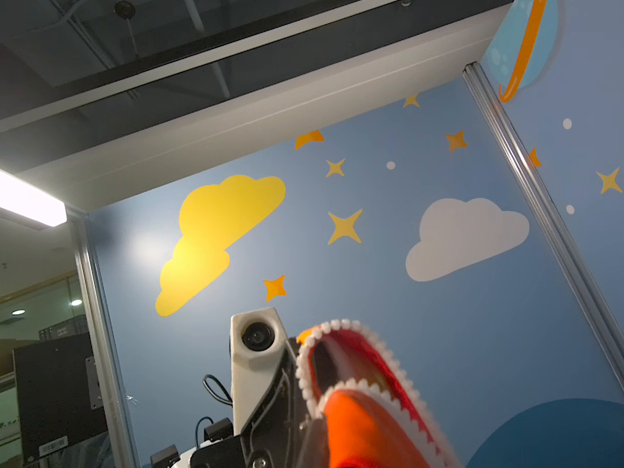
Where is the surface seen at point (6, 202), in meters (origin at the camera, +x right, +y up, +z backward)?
(-0.546, 0.052, -0.642)

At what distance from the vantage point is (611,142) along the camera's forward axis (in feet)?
2.020

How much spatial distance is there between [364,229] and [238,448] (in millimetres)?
688

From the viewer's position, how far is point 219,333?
0.779 meters

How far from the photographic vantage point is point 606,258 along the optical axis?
70.5cm

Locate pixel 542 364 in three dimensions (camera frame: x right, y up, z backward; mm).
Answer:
(509, -270, -746)

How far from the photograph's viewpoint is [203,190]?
0.863m

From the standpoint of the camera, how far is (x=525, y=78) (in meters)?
0.766

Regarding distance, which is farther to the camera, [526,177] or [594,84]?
[526,177]

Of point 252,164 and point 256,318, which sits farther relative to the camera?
point 252,164

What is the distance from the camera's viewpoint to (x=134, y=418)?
2.434 ft

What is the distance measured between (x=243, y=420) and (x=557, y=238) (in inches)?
33.67

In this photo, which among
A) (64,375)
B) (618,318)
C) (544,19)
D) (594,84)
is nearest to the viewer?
(594,84)

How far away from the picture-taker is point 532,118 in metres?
0.782

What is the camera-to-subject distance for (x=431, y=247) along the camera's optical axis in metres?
0.816

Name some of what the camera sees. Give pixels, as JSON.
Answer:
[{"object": "zipper", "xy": [344, 322]}]

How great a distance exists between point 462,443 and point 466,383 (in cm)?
11.1

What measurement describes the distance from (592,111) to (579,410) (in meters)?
0.578
